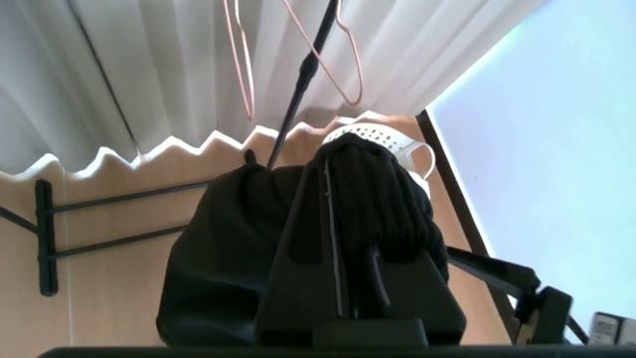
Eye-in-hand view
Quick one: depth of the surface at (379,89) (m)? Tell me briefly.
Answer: 1.43m from the camera.
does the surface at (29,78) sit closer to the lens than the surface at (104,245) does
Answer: Yes
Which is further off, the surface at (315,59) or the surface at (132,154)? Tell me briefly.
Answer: The surface at (132,154) lies farther out.
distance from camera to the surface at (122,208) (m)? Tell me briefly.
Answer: It's 1.23m away.
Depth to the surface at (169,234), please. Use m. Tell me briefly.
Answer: The camera is 1.24m from the surface at (169,234).
